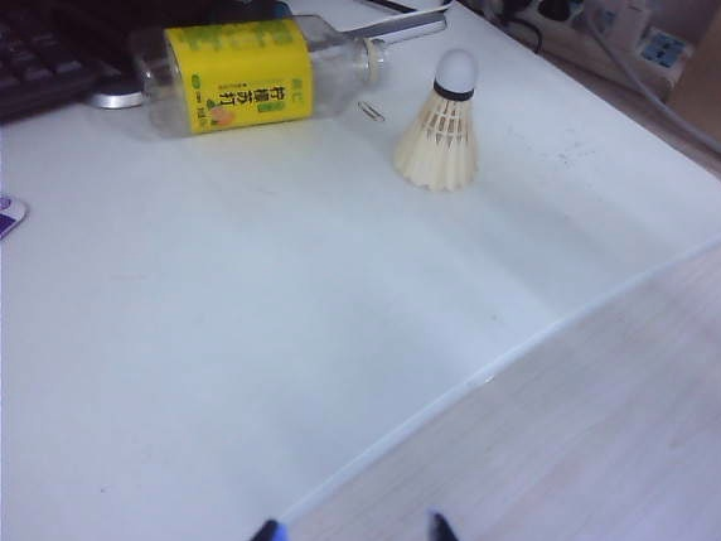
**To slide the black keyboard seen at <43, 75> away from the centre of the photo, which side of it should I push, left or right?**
Right.

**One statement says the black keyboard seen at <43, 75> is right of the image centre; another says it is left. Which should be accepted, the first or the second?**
The second.

